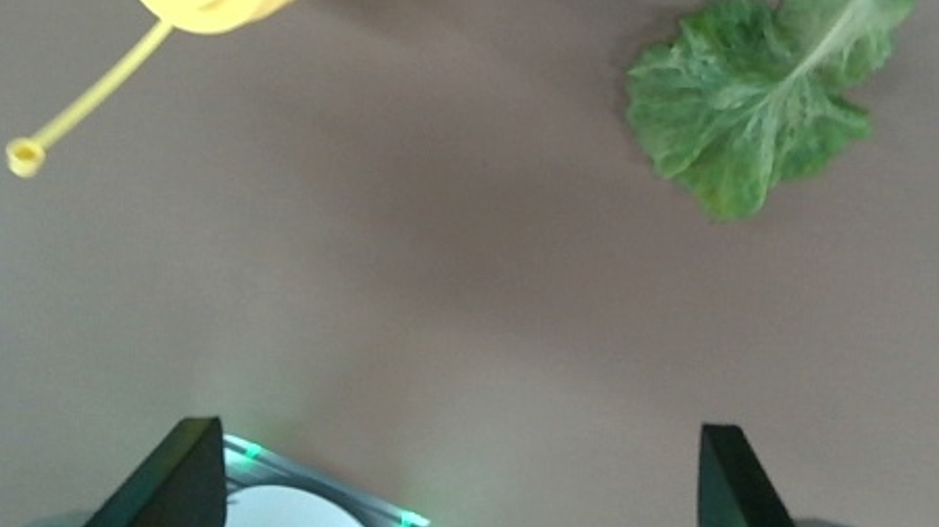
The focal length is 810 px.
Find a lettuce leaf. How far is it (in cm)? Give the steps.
Position in the image: (738, 111)
Endpoints: (648, 153), (911, 10)
Apparent span = sqrt((911 - 648)**2 + (153 - 10)**2) = 299 px
Actual span ~ 15.3 cm
Distance = focal length * actual span / apparent span = 810 * 15.3 / 299 = 41.4 cm
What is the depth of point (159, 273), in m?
0.574
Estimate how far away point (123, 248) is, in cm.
57.1
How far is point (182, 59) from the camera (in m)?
0.500
